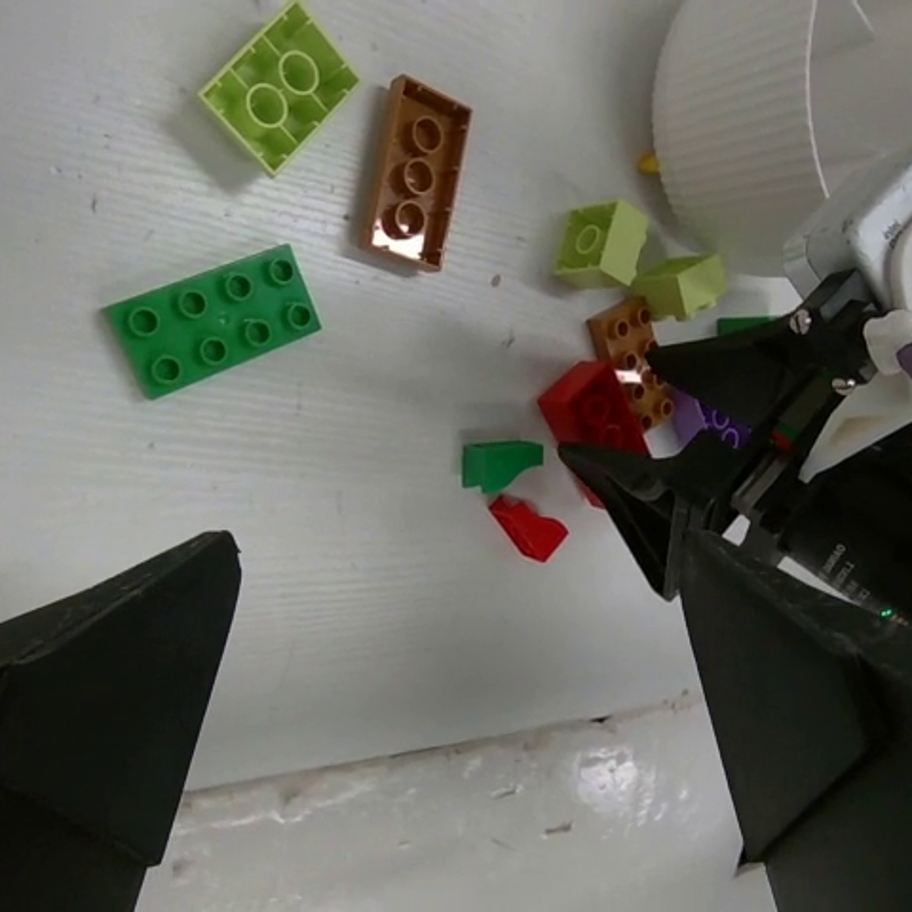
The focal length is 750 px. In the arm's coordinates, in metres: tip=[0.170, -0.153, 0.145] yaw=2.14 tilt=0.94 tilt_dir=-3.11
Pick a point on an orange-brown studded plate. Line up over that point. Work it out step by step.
Orange-brown studded plate: pixel (415, 181)
Spot straight below the gripper: (238, 474)
Error right in the image ≈ 0.069 m
Error up in the image ≈ 0.108 m
Image right, in the arm's axes = (cos(yaw), sin(yaw)) = (cos(2.14), sin(2.14)) = (-0.539, 0.842)
Image up, in the arm's axes = (-sin(yaw), cos(yaw)) = (-0.842, -0.539)
Move = error right × image right + error up × image up = 0.069 × (-0.539, 0.842) + 0.108 × (-0.842, -0.539) = (-0.128, 0.000) m
Goal = tip + move = (0.170, -0.153) + (-0.128, 0.000) = (0.042, -0.153) m
Length of the move = √((-0.128)² + 0.000²) = 0.128 m
Already lined up (within 0.02 m)? 0.128 ≥ 0.02, so no
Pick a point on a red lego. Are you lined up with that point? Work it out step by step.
Red lego: pixel (538, 536)
Spot straight below the gripper: (238, 474)
Error right in the image ≈ 0.127 m
Error up in the image ≈ -0.037 m
Image right, in the arm's axes = (cos(yaw), sin(yaw)) = (cos(2.14), sin(2.14)) = (-0.539, 0.842)
Image up, in the arm's axes = (-sin(yaw), cos(yaw)) = (-0.842, -0.539)
Move = error right × image right + error up × image up = 0.127 × (-0.539, 0.842) + (-0.037) × (-0.842, -0.539) = (-0.037, 0.127) m
Goal = tip + move = (0.170, -0.153) + (-0.037, 0.127) = (0.133, -0.026) m
Length of the move = √((-0.037)² + 0.127²) = 0.132 m
Lined up (within 0.02 m)? 0.132 ≥ 0.02, so no
